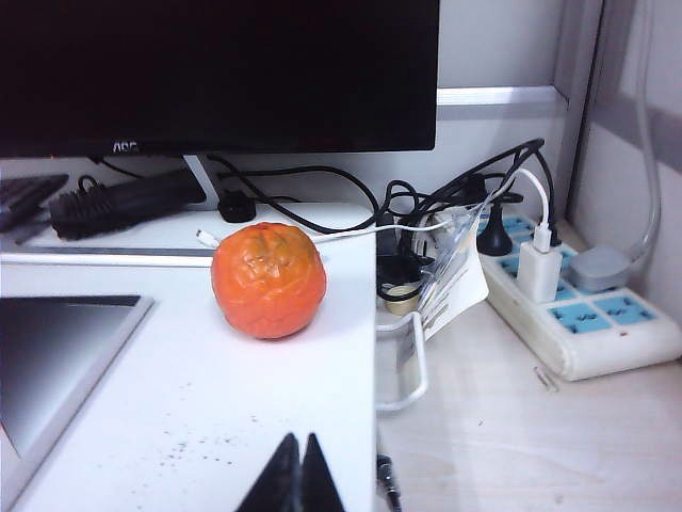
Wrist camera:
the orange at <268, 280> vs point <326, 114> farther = point <326, 114>
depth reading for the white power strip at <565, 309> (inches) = 15.0
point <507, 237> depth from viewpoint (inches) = 18.9
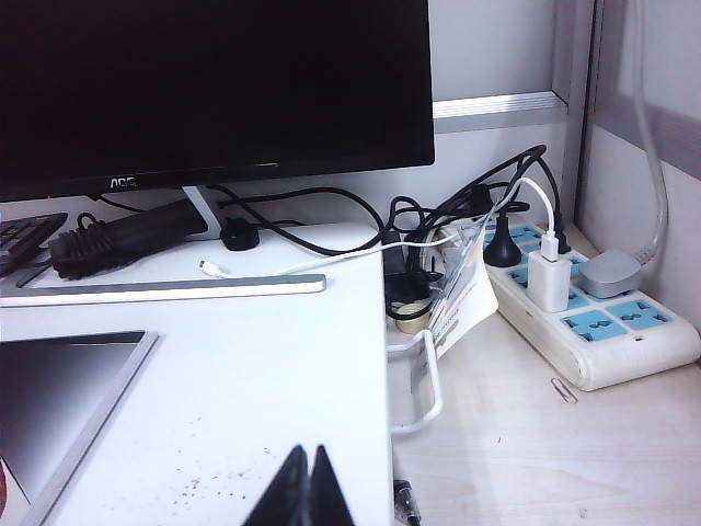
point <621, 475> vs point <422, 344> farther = point <422, 344>
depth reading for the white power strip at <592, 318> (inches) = 15.0
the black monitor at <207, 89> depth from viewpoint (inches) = 15.9
